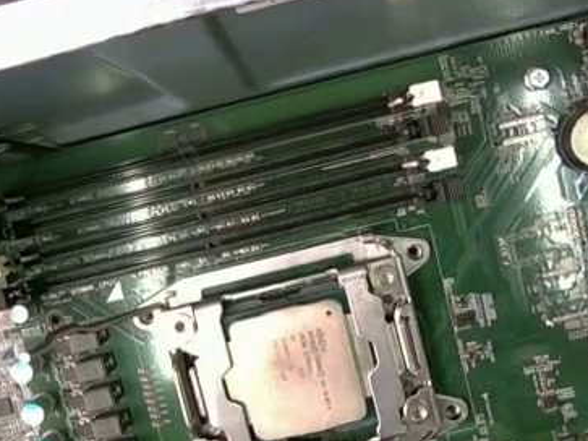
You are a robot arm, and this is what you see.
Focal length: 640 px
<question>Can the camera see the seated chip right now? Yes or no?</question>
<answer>yes</answer>
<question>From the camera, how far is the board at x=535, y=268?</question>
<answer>around 21.6cm</answer>
